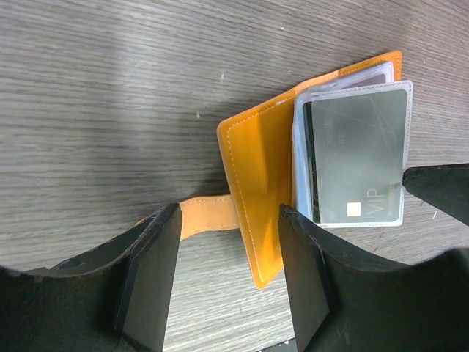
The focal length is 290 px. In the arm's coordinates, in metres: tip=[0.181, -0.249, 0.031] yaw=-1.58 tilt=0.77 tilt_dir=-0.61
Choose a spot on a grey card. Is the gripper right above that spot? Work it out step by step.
Grey card: pixel (359, 136)
Where the gripper would land: (219, 206)
Gap right in the picture ≈ 0.078 m
Gap up in the picture ≈ 0.037 m
Picture right, in the arm's axes = (cos(yaw), sin(yaw)) = (cos(-1.58), sin(-1.58)) = (-0.009, -1.000)
Picture up, in the arm's axes = (-sin(yaw), cos(yaw)) = (1.000, -0.009)
Move = gap right · picture right + gap up · picture up = 0.078 · (-0.009, -1.000) + 0.037 · (1.000, -0.009) = (0.036, -0.078) m
Target = tip + move = (0.181, -0.249) + (0.036, -0.078) = (0.217, -0.327) m
Distance to move = √(0.036² + (-0.078)²) = 0.086 m
Lined up (within 0.02 m)? 0.086 ≥ 0.02, so no
